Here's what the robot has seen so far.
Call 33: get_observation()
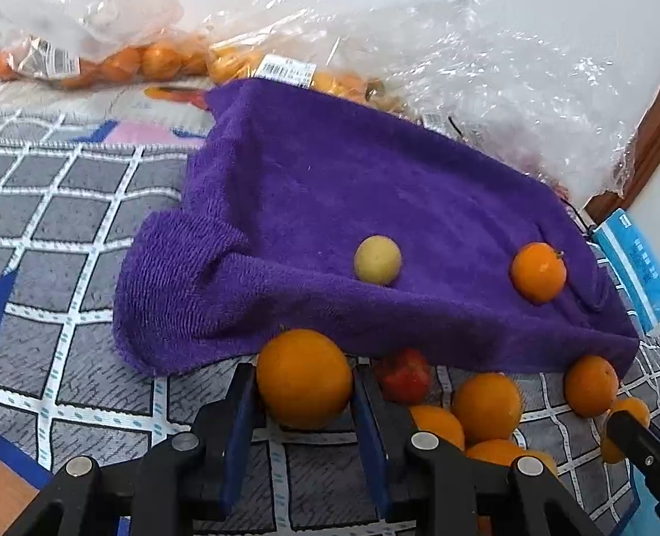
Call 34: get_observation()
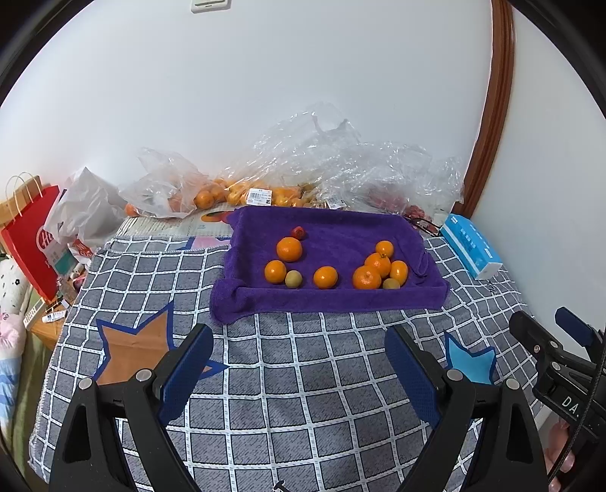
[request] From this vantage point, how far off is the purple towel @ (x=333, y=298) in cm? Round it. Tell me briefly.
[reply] Looks like 29 cm.
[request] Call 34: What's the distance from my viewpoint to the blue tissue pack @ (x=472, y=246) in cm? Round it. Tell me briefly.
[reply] Looks like 39 cm.
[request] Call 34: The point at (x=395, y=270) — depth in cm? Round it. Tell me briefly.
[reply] Roughly 34 cm from the viewpoint.
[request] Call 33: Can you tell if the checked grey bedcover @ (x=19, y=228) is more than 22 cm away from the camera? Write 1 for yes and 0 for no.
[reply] 0
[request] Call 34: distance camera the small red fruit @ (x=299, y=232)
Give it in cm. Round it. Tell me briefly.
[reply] Roughly 40 cm.
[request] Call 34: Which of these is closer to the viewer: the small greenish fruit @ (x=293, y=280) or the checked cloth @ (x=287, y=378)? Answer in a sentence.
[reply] The checked cloth is nearer the lens.
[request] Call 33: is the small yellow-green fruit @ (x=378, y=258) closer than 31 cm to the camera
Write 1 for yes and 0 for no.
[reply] 1
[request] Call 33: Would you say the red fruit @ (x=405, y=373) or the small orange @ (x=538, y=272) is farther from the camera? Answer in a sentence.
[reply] The small orange is more distant.
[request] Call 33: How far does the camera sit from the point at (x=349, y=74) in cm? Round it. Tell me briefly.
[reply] Roughly 32 cm from the viewpoint.
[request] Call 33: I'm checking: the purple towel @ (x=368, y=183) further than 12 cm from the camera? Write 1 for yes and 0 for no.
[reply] 1
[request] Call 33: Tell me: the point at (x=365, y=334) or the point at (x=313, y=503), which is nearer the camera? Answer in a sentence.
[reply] The point at (x=313, y=503) is nearer.
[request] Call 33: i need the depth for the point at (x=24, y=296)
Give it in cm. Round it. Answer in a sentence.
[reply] The depth is 11 cm.
